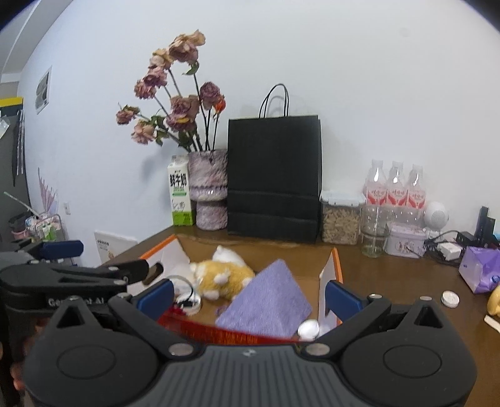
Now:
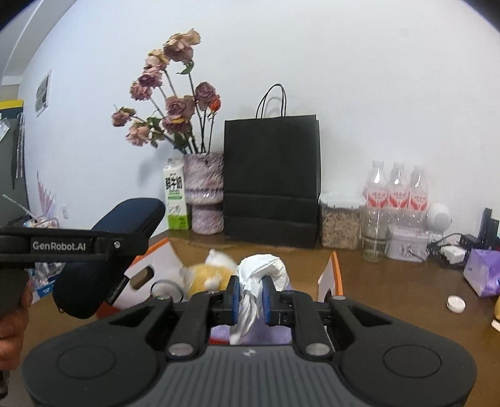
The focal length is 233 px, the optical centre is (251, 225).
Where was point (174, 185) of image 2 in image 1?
[178, 182]
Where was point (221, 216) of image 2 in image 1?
[225, 213]
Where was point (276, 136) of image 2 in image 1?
[279, 135]
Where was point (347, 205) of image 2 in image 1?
[347, 203]
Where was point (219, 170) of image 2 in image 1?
[223, 168]
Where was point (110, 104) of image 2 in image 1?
[113, 102]
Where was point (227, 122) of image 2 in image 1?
[230, 121]
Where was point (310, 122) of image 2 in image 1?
[312, 122]
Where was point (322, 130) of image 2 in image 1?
[323, 130]
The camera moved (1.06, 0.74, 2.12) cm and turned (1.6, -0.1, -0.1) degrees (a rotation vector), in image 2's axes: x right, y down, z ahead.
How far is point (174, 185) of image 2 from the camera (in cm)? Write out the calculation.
In image 1: (178, 182)
Lens distortion: small
Corrected for the turn = (178, 182) rotated by (-1.6, 0.1, 0.1) degrees = (179, 189)
Shift in x = 179 − 174 = 5 px, too small to triangulate
Depth ≈ 70.8 cm
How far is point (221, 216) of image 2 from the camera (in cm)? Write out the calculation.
In image 1: (225, 213)
Lens distortion: small
Corrected for the turn = (225, 213) rotated by (-1.6, 0.1, 0.1) degrees = (225, 219)
Shift in x = 225 − 221 = 4 px, too small to triangulate
Depth ≈ 70.6 cm
